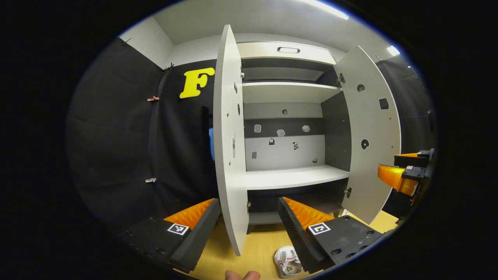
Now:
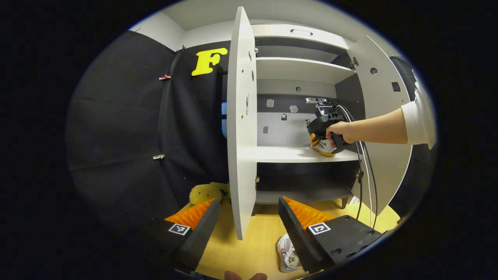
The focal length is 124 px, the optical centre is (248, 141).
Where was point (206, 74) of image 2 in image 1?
[194, 97]
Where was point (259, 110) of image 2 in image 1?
[246, 136]
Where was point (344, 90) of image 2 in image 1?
[330, 108]
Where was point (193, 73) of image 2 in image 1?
[181, 95]
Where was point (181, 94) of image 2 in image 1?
[170, 117]
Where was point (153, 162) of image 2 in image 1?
[146, 185]
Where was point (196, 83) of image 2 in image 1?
[184, 106]
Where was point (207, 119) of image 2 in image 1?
[196, 143]
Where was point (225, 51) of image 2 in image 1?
[212, 71]
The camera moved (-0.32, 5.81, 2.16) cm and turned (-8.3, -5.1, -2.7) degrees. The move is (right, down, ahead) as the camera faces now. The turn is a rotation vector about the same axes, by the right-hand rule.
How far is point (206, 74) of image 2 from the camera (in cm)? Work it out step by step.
Match in image 1: (194, 97)
Lens distortion: too large to triangulate
Depth ~ 80.8 cm
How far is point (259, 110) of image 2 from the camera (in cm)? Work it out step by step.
Match in image 1: (246, 136)
Lens distortion: small
With the camera's turn undone = (246, 136) rotated by (8.3, 5.1, 2.7) degrees = (258, 118)
Parallax in y = 118 - 110 = 8 px, too small to triangulate
Depth ~ 68.1 cm
